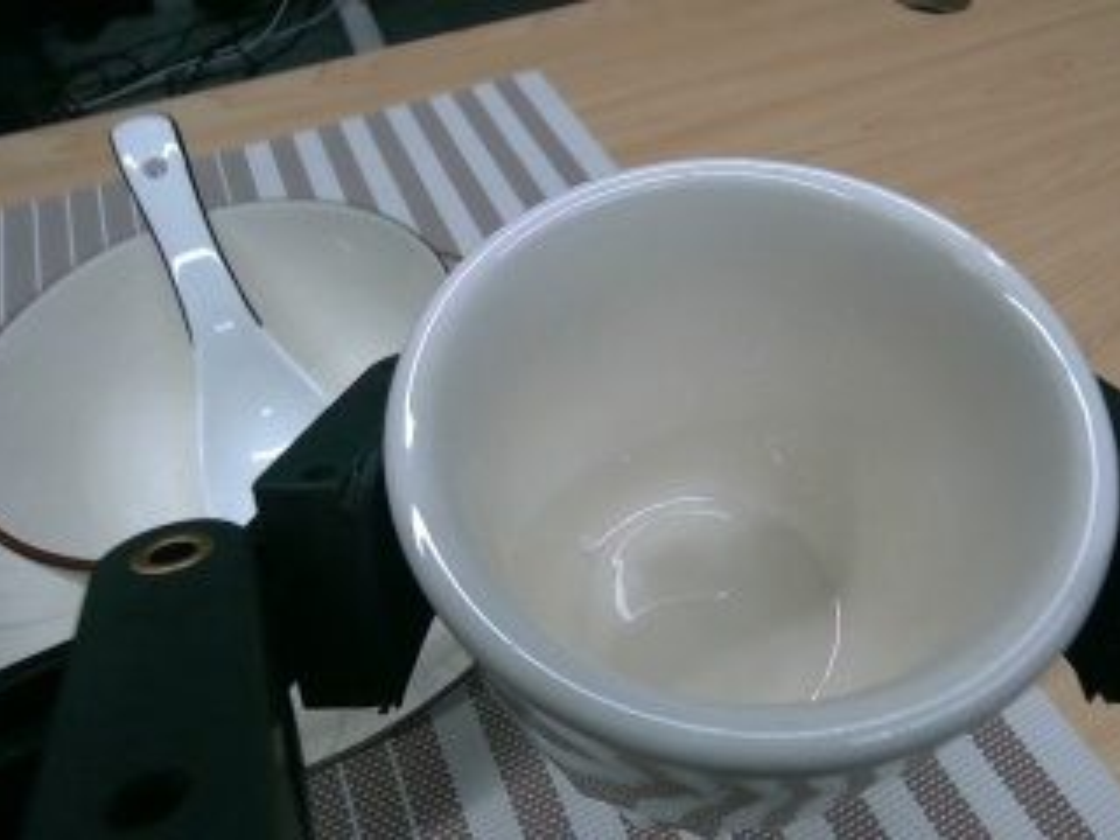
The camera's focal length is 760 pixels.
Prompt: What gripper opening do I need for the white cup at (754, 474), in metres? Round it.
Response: 0.07

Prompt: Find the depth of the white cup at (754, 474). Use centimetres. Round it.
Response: 12

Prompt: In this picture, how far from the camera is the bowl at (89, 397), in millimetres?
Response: 197

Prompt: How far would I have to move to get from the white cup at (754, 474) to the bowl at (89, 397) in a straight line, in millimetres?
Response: 183

